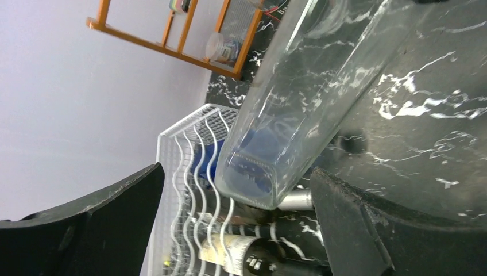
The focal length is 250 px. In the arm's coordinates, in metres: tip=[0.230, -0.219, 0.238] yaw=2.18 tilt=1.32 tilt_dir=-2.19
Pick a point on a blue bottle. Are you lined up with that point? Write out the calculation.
Blue bottle: pixel (208, 158)
Going straight down, the gripper lands at: (247, 171)
Offset right in the image ≈ -0.310 m
Offset up in the image ≈ 0.077 m
Image right, in the arm's axes = (cos(yaw), sin(yaw)) = (cos(2.18), sin(2.18)) = (-0.572, 0.820)
Image up, in the arm's axes = (-sin(yaw), cos(yaw)) = (-0.820, -0.572)
Move = offset right × image right + offset up × image up = -0.310 × (-0.572, 0.820) + 0.077 × (-0.820, -0.572) = (0.114, -0.298) m
New position = tip + move = (0.230, -0.219) + (0.114, -0.298) = (0.344, -0.517) m
Length of the move = √(0.114² + (-0.298)²) = 0.319 m
Lined up (within 0.02 m)? 0.319 ≥ 0.02, so no
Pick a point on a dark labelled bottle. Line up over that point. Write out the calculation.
Dark labelled bottle: pixel (241, 256)
Going straight down, the gripper lands at: (247, 171)
Offset right in the image ≈ -0.192 m
Offset up in the image ≈ -0.089 m
Image right, in the arm's axes = (cos(yaw), sin(yaw)) = (cos(2.18), sin(2.18)) = (-0.572, 0.820)
Image up, in the arm's axes = (-sin(yaw), cos(yaw)) = (-0.820, -0.572)
Move = offset right × image right + offset up × image up = -0.192 × (-0.572, 0.820) + (-0.089) × (-0.820, -0.572) = (0.183, -0.107) m
New position = tip + move = (0.230, -0.219) + (0.183, -0.107) = (0.413, -0.326) m
Length of the move = √(0.183² + (-0.107)²) = 0.212 m
Already lined up (within 0.02 m)? 0.212 ≥ 0.02, so no
